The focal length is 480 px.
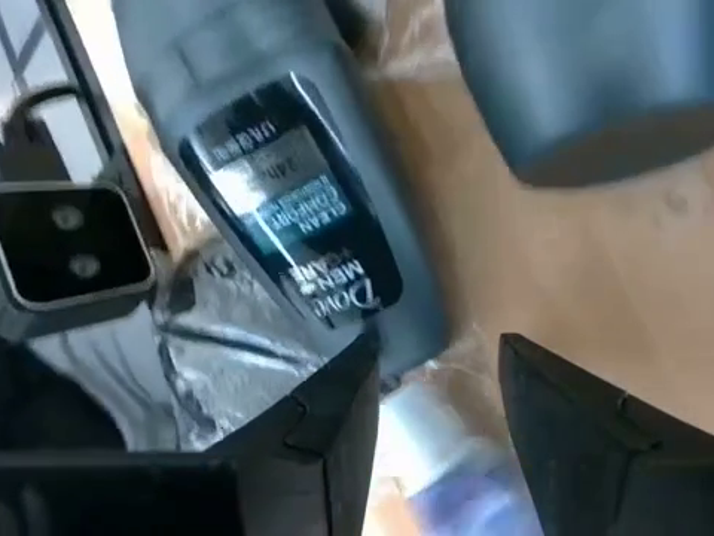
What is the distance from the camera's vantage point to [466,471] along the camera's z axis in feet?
0.36

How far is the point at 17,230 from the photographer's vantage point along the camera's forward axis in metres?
0.16

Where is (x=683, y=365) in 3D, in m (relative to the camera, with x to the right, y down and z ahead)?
(0.060, 0.018, 0.084)

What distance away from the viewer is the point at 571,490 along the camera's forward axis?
7.0 centimetres

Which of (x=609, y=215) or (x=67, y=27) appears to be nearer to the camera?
(x=609, y=215)

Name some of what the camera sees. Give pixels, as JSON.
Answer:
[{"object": "smooth dark grey bottle", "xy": [278, 209]}]

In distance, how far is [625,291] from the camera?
87mm

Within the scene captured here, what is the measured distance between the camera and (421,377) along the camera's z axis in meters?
0.11

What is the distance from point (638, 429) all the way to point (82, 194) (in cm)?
18.1

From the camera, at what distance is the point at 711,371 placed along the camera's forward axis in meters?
0.08

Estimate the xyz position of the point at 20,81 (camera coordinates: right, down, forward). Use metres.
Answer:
(-0.126, -0.070, 0.190)

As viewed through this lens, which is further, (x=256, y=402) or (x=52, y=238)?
(x=52, y=238)

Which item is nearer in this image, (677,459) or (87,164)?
(677,459)

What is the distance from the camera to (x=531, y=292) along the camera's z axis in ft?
0.32

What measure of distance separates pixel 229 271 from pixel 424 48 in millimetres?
77

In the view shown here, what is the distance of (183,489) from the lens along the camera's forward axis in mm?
36

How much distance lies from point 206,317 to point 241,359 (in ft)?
0.05

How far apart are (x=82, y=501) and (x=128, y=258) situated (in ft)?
0.47
